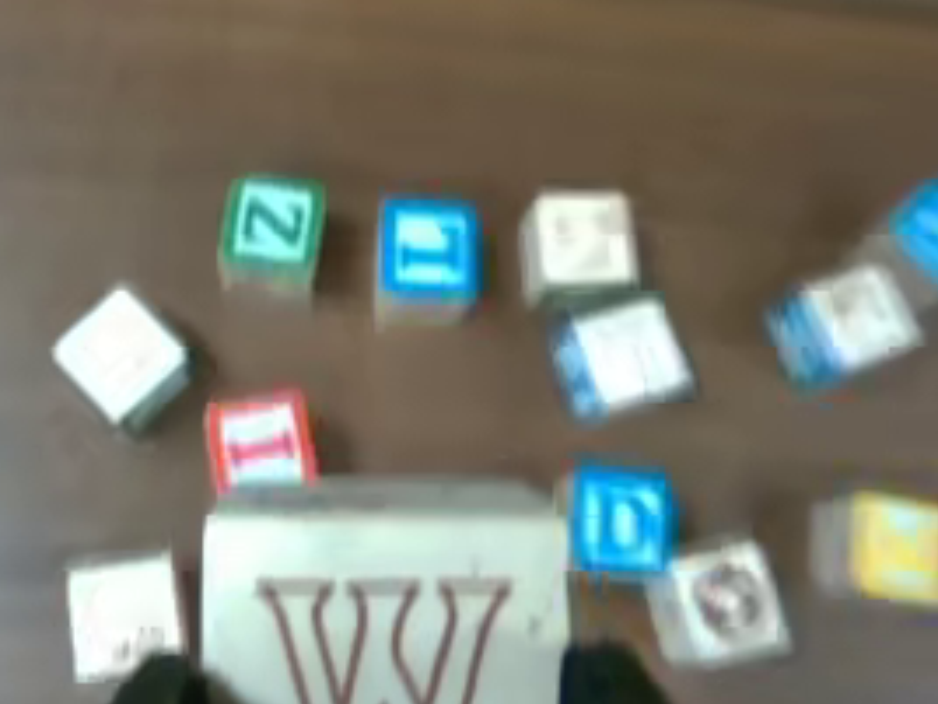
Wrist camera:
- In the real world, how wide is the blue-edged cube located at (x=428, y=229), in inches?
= 1.3
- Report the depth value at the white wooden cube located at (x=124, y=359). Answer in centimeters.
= 35.1
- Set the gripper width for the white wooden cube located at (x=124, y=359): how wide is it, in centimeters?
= 3.7
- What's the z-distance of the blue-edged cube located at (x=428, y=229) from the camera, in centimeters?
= 37.2
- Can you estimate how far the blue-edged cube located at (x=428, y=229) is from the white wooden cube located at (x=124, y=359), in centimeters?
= 10.5
